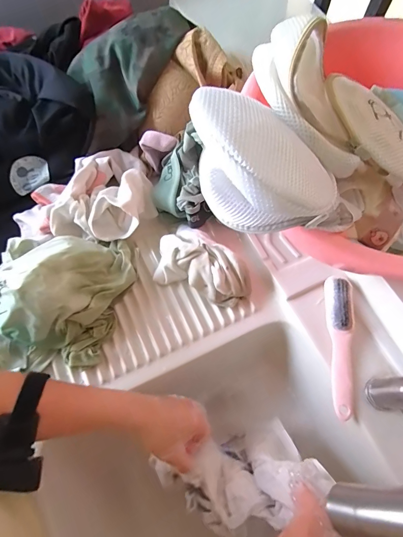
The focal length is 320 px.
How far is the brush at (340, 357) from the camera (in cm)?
43.7
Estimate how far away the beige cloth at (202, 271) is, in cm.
46.8
